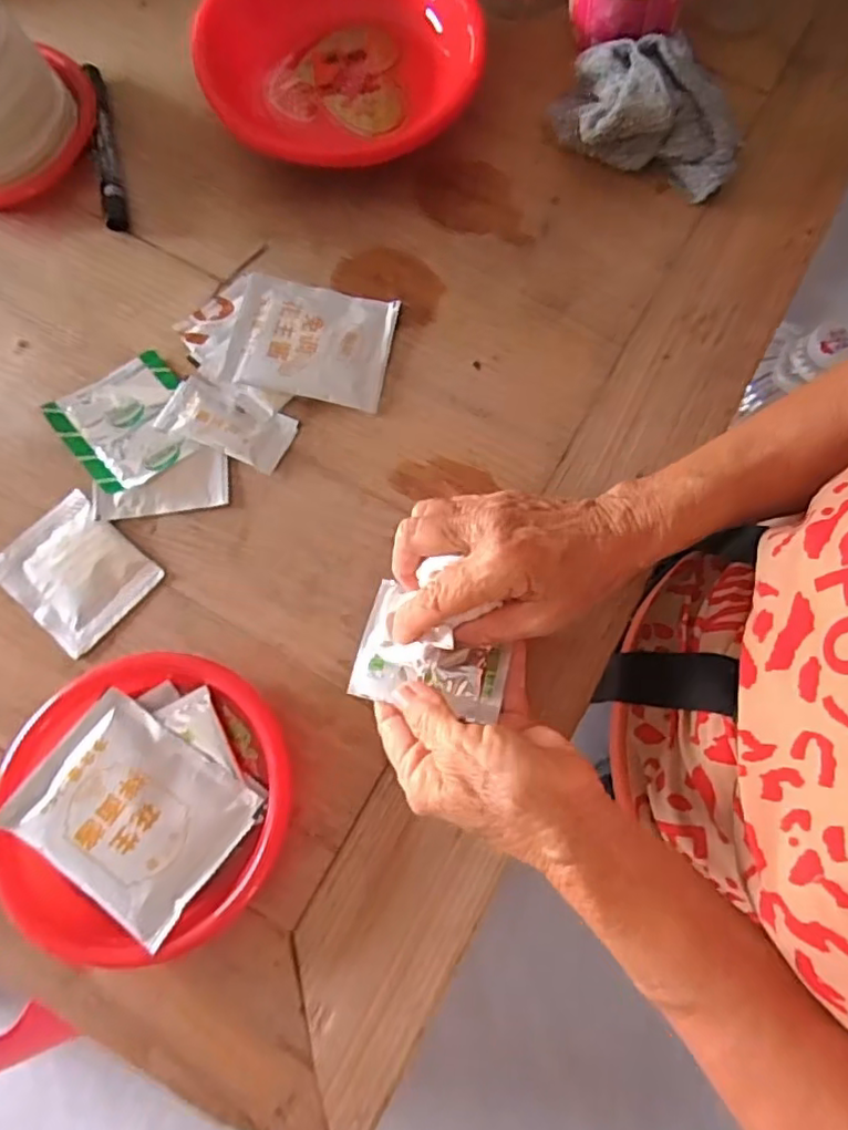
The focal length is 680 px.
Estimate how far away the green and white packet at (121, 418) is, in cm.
41.3
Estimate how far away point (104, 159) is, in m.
0.461
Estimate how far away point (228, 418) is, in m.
0.410
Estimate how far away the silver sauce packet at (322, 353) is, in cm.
42.9
